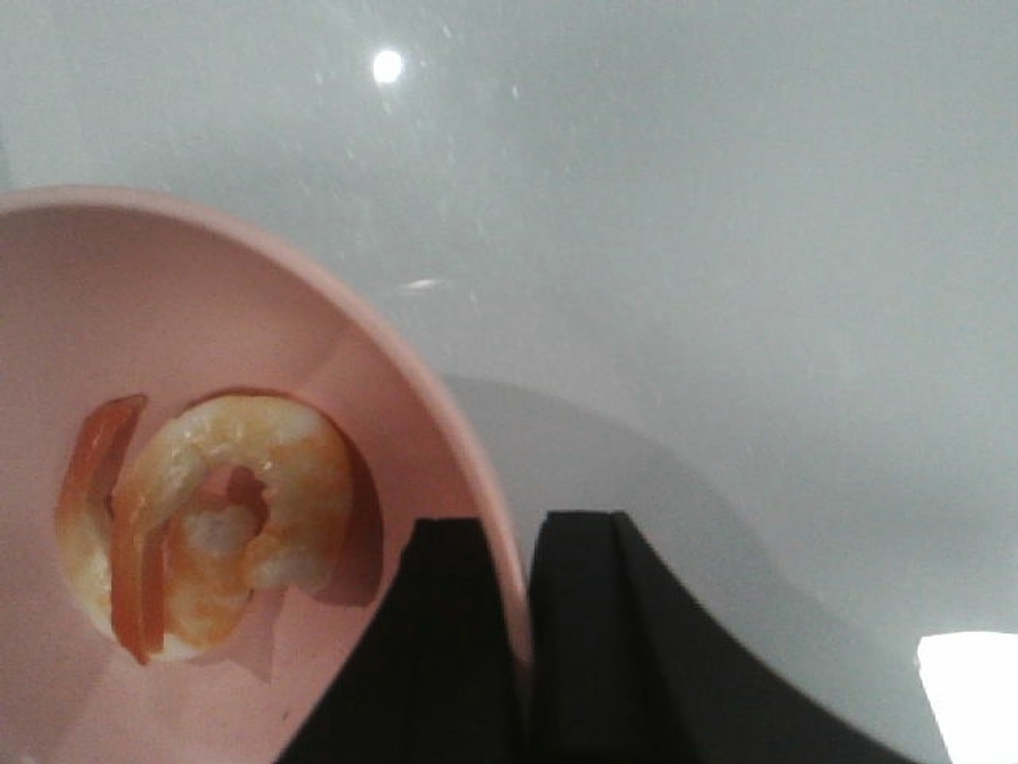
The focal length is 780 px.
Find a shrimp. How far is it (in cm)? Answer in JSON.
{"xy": [185, 553], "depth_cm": 14.4}
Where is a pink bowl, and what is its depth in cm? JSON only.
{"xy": [135, 290], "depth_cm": 12.6}
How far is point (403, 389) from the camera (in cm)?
12.8
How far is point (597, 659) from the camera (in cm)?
8.5
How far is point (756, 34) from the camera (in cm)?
15.3
